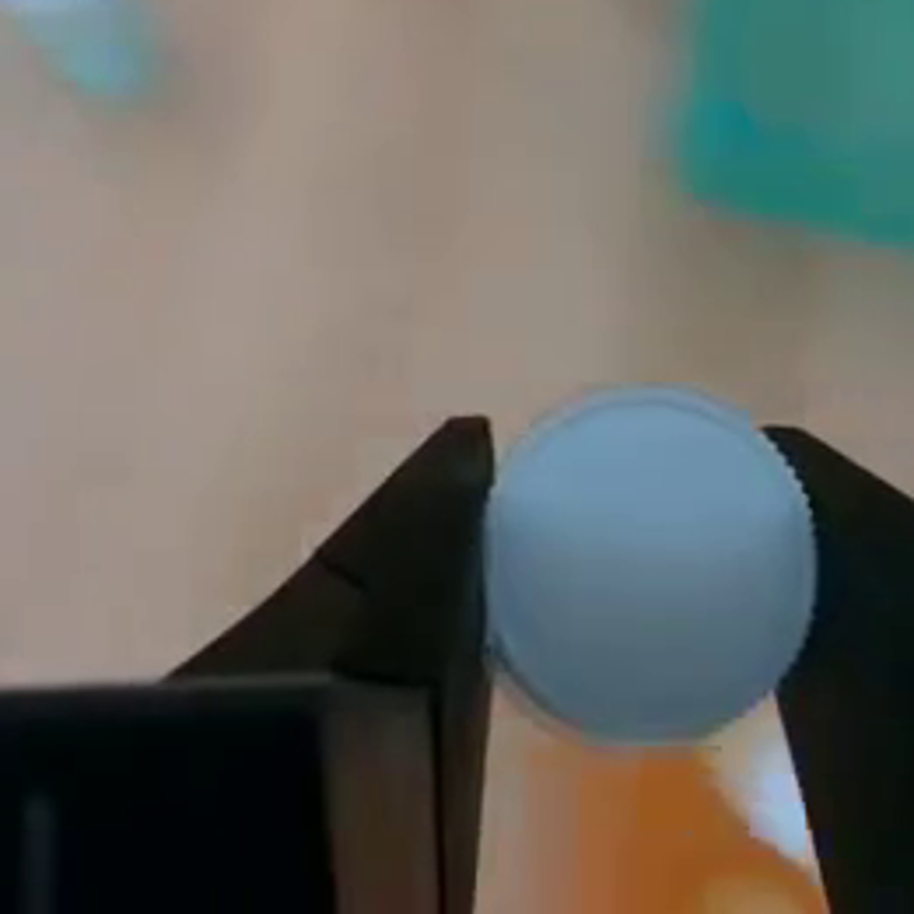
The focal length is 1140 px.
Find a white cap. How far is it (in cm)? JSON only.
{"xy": [646, 506], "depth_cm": 8.9}
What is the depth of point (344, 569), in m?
0.075
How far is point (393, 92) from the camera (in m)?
0.276
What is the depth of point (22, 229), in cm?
25.8
